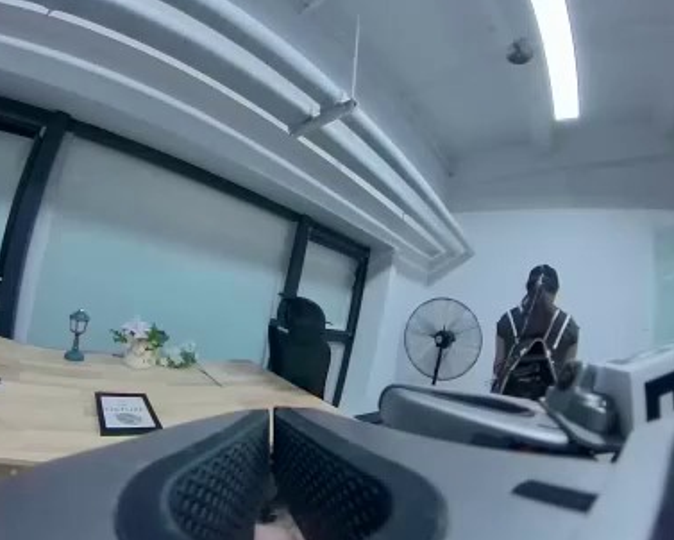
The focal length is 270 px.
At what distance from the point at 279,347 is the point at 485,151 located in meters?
3.24

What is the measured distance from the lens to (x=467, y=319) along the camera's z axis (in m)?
2.40

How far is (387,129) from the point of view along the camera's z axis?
2.25 m

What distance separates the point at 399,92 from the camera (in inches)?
92.89

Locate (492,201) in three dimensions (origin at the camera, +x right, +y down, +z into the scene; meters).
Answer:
(1.742, -0.745, 2.891)

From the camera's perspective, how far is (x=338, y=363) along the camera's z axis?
8.187 ft

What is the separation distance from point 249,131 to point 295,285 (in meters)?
1.07

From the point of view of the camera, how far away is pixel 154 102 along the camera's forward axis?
0.91 m

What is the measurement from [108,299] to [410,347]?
254.9cm

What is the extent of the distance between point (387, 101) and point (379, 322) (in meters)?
2.02

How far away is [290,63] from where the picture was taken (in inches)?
33.95

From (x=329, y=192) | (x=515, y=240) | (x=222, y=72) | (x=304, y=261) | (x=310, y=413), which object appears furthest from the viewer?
(x=515, y=240)

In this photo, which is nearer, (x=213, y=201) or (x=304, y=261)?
(x=213, y=201)

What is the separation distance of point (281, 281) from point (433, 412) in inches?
72.85

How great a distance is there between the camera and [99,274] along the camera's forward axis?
1009mm

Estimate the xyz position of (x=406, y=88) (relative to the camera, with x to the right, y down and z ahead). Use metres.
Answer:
(0.723, -1.679, 2.304)

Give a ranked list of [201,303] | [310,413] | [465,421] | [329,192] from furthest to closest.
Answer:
[329,192] > [201,303] > [465,421] > [310,413]

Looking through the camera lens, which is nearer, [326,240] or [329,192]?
[329,192]

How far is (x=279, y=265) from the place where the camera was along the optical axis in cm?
191.4

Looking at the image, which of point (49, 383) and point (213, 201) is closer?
point (49, 383)

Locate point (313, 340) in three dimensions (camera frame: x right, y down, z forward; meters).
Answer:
(-0.089, 0.291, 1.087)

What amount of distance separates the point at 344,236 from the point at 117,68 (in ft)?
6.43

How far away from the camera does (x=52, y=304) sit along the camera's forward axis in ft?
2.71
